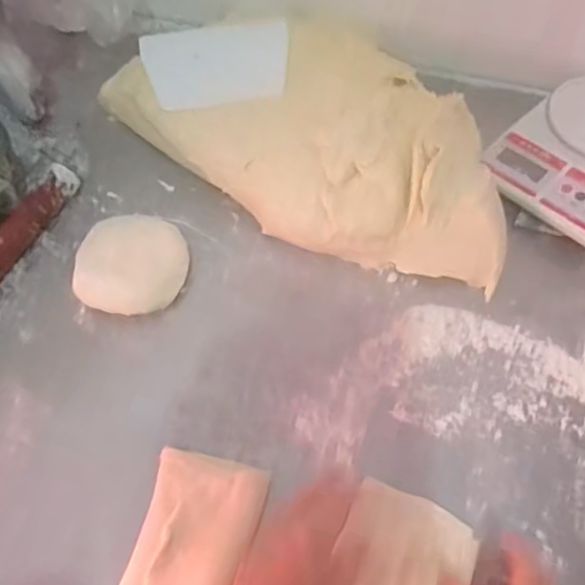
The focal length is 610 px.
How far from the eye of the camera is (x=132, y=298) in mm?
548

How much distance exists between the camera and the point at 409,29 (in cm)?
67.5

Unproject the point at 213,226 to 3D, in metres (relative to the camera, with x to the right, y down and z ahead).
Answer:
(-0.078, -0.065, 0.606)

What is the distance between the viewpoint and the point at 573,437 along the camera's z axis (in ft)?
1.728

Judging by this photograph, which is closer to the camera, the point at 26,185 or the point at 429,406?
the point at 429,406

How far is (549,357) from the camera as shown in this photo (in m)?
0.559

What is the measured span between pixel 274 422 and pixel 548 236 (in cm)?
33.4

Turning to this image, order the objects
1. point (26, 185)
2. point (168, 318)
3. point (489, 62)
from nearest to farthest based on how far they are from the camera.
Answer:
point (168, 318)
point (26, 185)
point (489, 62)

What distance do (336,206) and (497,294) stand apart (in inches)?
7.00

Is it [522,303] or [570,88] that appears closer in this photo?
[522,303]

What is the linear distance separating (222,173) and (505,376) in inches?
12.77

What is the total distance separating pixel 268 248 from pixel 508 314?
23.6cm

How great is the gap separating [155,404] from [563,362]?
14.53 inches

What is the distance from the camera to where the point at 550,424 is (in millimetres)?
531

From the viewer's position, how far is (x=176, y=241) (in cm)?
55.9

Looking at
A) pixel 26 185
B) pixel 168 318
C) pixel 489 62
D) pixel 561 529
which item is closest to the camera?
pixel 561 529

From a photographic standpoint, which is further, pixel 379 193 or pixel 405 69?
pixel 405 69

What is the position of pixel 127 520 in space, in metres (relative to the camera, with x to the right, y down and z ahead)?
(-0.133, 0.184, 0.496)

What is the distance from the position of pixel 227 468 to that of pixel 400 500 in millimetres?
137

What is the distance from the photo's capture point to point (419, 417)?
53.4 cm

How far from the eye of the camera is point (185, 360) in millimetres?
551

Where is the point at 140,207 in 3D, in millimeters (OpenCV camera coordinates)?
(-153, -86, 620)

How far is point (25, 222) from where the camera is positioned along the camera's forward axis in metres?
0.567
